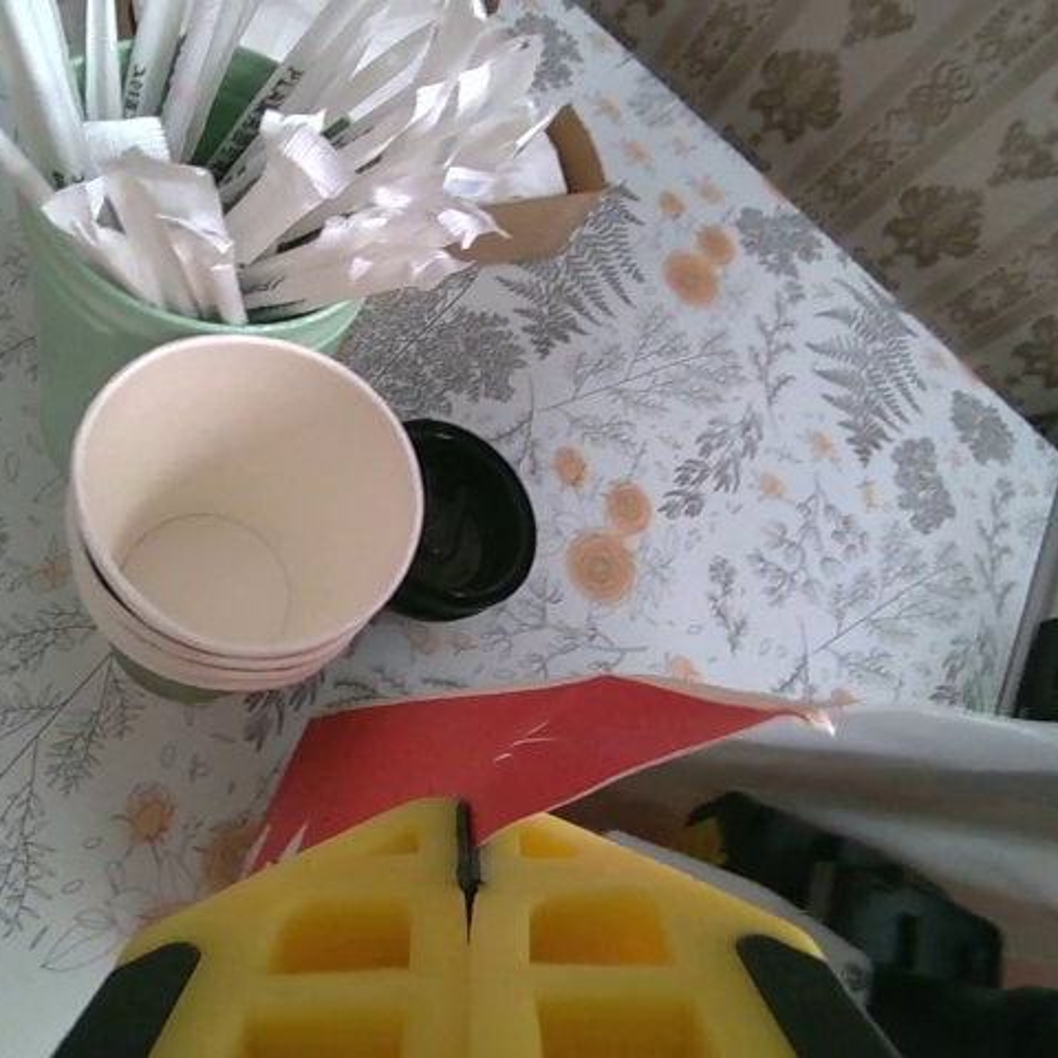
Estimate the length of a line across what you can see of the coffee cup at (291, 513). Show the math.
Actual size: about 8.9 cm
Endpoints: (67, 513), (422, 513)
Size in pixels = 422 - 67 = 355 px
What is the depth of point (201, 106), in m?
0.263
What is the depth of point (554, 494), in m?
0.447
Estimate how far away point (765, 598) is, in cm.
47.6
